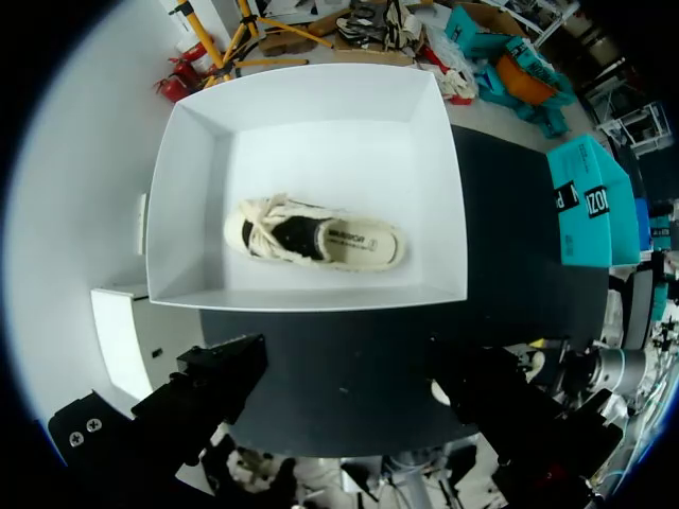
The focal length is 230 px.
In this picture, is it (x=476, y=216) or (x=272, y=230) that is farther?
(x=476, y=216)

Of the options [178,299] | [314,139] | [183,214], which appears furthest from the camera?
[314,139]

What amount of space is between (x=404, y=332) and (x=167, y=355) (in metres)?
0.88

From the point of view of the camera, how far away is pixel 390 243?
1.020ft

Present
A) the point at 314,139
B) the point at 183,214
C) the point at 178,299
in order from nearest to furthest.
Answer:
the point at 178,299 → the point at 183,214 → the point at 314,139

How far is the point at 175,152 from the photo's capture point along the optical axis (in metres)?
0.23

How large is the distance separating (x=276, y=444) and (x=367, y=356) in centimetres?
30.6

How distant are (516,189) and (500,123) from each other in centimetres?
126.4

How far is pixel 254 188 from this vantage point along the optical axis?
13.26 inches

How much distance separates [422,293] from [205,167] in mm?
406

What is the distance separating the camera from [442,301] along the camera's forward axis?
201mm

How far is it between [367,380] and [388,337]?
0.09m

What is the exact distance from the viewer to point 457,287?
21.9 centimetres

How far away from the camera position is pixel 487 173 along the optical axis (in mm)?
345

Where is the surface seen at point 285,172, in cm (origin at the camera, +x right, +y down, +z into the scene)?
(-9.7, -14.4, 33.7)

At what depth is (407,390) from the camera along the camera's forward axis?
1.136 ft

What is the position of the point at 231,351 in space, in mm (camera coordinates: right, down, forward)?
(-46, 37, 77)

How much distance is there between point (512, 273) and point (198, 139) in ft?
2.06

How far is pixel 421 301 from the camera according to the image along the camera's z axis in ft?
0.69

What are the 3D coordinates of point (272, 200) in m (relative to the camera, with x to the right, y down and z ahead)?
(-0.092, -0.075, 0.265)

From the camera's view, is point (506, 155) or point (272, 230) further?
point (506, 155)

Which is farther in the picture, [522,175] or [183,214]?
[522,175]

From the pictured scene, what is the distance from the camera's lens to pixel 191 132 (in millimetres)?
260
